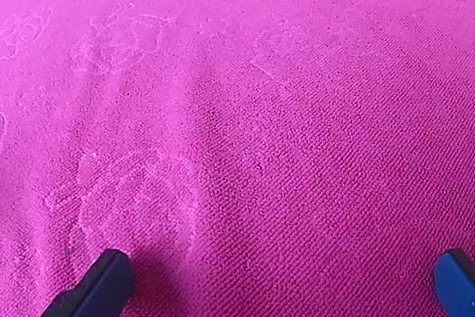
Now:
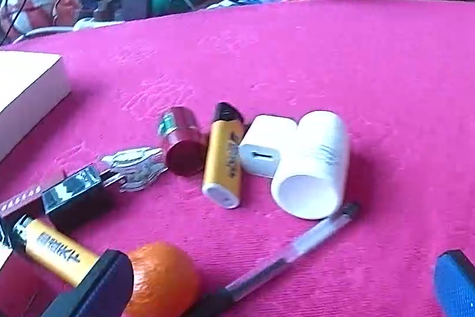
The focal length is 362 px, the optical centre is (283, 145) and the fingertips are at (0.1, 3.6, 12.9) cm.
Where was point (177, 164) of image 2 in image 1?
out of view
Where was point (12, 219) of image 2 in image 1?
out of view
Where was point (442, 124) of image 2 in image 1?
[46, 68]
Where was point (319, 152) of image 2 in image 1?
out of view
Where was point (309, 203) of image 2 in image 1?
out of view
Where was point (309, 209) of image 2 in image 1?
out of view
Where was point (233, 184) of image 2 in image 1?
out of view
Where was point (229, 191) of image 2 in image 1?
out of view
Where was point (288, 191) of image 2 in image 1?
out of view
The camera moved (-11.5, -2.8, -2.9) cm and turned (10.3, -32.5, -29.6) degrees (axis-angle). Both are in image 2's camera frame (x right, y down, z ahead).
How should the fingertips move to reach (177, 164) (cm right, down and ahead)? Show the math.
In image 1: out of view, so can't triangulate
Depth by eye: about 21.9 cm
Right of the camera: about -6.6 cm
Down from the camera: about 1.2 cm
From the fingertips = (right, down, depth) - fingertips = (-6.6, 1.2, 21.9) - (0.1, 3.6, 12.9) = (-6.7, -2.4, 9.0) cm
Between the fingers? no
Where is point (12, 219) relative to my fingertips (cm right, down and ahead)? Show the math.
In image 1: out of view, so can't triangulate
Depth by eye: about 19.1 cm
Right of the camera: about -18.3 cm
Down from the camera: about 5.0 cm
From the fingertips = (right, down, depth) - fingertips = (-18.3, 5.0, 19.1) - (0.1, 3.6, 12.9) = (-18.4, 1.4, 6.2) cm
Between the fingers? no
